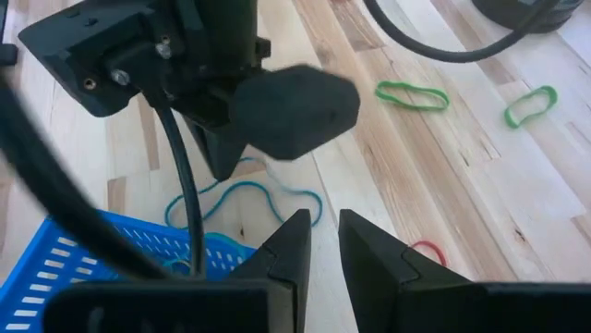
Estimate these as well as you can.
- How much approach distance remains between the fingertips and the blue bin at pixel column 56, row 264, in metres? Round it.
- about 0.06 m
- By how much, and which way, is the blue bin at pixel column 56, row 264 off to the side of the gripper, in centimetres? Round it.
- 16 cm left
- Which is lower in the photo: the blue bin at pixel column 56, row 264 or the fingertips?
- the blue bin at pixel column 56, row 264
